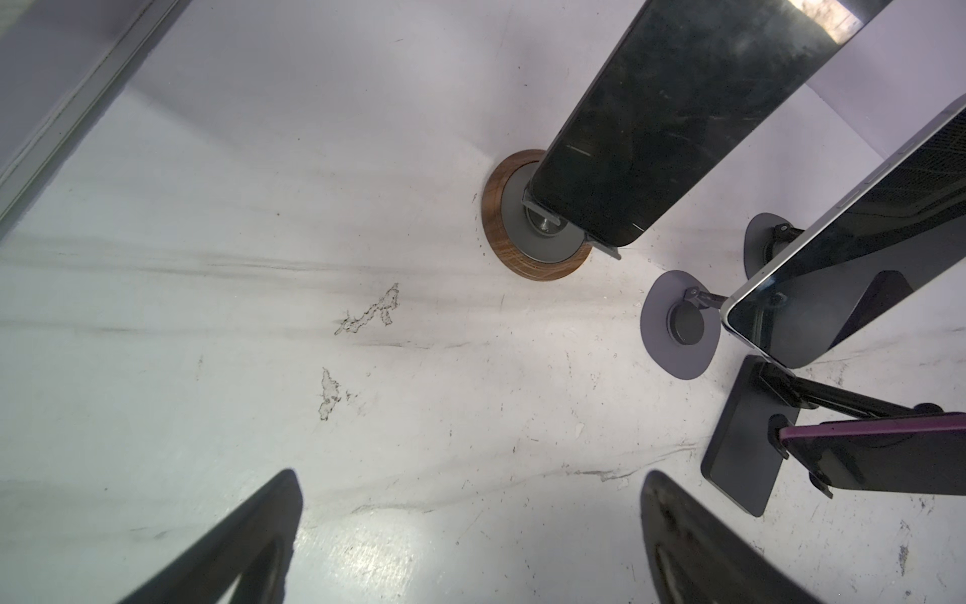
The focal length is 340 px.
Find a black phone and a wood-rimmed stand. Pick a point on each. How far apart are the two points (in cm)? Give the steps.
Black phone: at (679, 104), depth ≈ 14.8 cm
Wood-rimmed stand: at (497, 230), depth ≈ 24.2 cm
Gap across the image ≈ 8.1 cm
Depth gap = 24.2 − 14.8 = 9.4 cm
Total distance = √(gap across the image² + depth gap²) = √(8.1² + 9.4²) = 12.4 cm
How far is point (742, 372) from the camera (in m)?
0.305
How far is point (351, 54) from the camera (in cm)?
23.1
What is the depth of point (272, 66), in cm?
21.6
